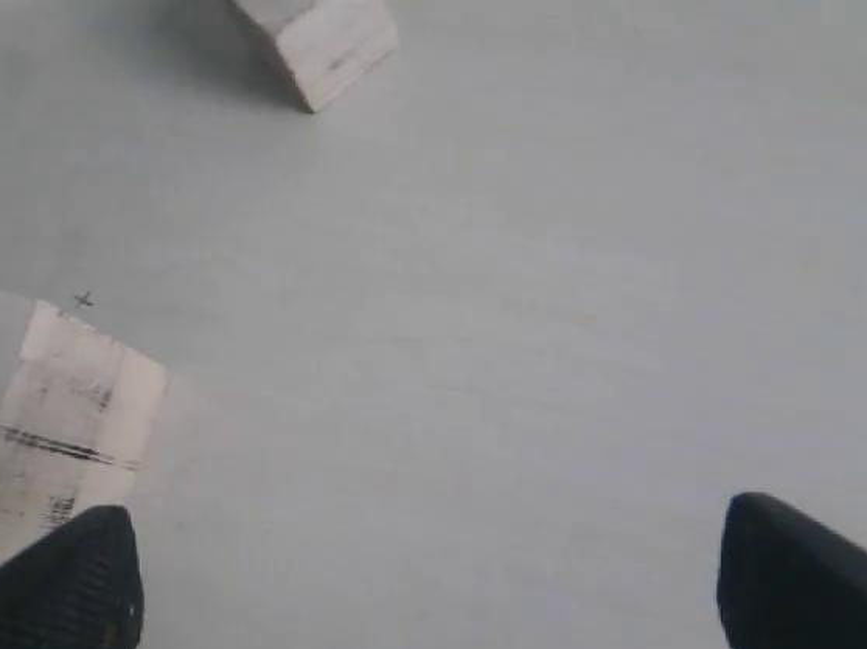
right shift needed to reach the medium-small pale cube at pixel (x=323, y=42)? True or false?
false
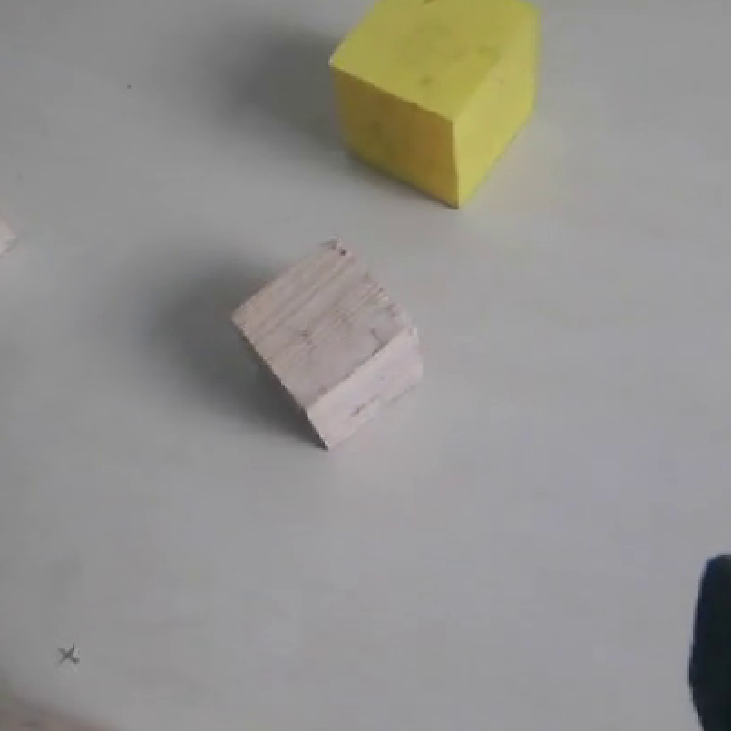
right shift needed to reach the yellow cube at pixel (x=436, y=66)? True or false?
true
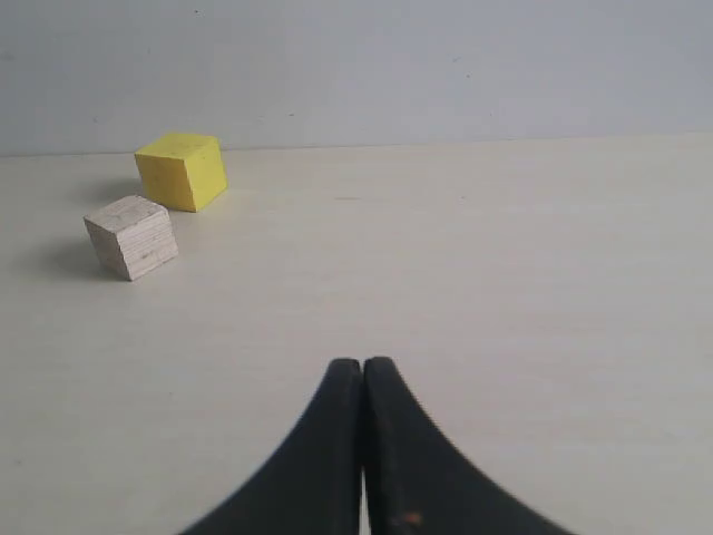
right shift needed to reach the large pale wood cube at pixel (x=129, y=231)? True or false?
false
